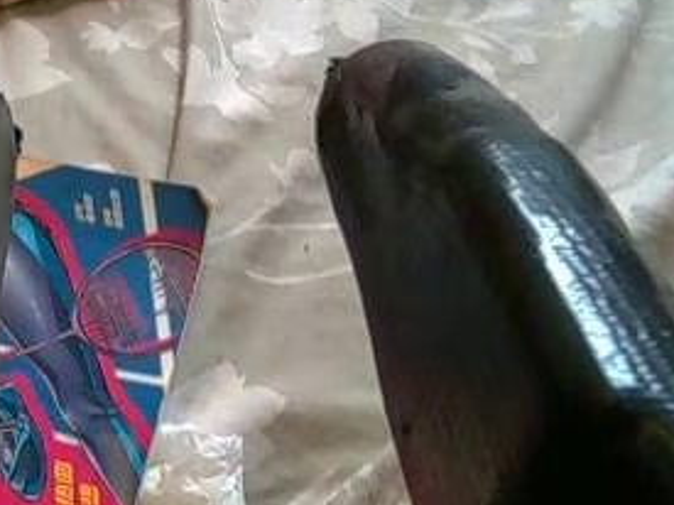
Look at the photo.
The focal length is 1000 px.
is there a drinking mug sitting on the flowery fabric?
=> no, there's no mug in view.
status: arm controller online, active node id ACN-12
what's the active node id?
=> the active node id is ACN-12.
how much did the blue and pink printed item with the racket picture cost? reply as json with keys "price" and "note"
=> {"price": null, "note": "can't tell the price from the photo"}
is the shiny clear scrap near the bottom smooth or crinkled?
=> crinkled
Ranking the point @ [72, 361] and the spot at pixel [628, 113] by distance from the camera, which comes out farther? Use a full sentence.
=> Between the point @ [72, 361] and the spot at pixel [628, 113], the object deeper in the scene is the spot at pixel [628, 113].
